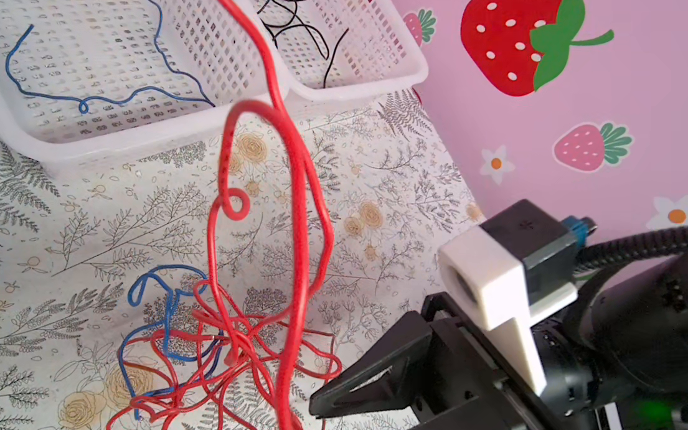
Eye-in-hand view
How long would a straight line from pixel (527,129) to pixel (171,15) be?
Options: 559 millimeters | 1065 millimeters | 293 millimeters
559 millimeters

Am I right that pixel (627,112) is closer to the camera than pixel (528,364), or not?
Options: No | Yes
No

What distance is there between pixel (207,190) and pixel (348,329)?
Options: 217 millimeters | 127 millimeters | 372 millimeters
217 millimeters

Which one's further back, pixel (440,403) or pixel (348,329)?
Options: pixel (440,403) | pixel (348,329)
pixel (348,329)

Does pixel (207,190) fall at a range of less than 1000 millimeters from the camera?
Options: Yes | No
Yes

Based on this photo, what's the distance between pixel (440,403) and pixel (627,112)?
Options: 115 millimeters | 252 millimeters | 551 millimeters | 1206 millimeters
551 millimeters

